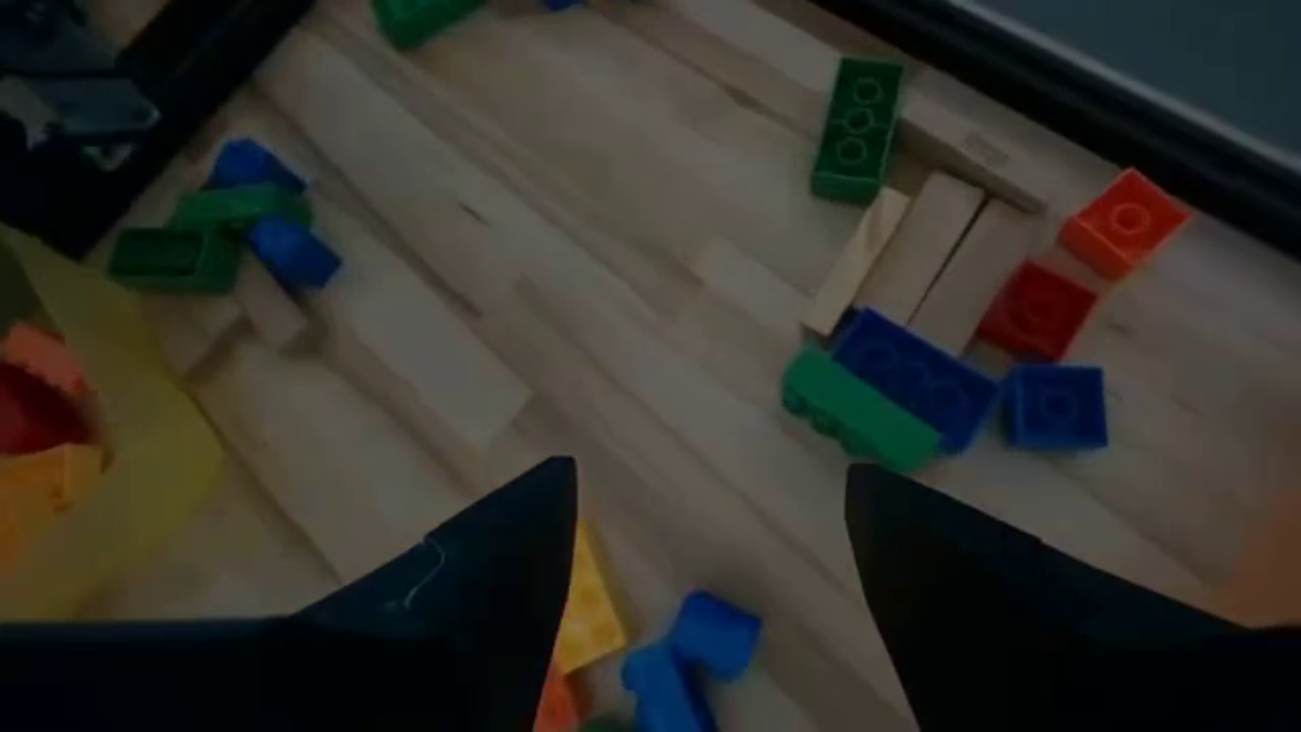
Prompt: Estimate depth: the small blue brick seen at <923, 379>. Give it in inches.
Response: 10.6 inches, roughly.

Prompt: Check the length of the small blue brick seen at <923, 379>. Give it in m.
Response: Around 0.064 metres, longest side.

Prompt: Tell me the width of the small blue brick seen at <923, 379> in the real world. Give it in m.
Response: I'd put it at 0.029 metres.

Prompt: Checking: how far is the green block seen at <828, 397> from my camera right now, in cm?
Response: 27.0 centimetres, roughly.

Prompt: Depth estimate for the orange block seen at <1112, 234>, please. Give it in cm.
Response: It's about 27.1 centimetres away.

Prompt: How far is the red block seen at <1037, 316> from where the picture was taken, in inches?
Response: About 10.6 inches from the camera.

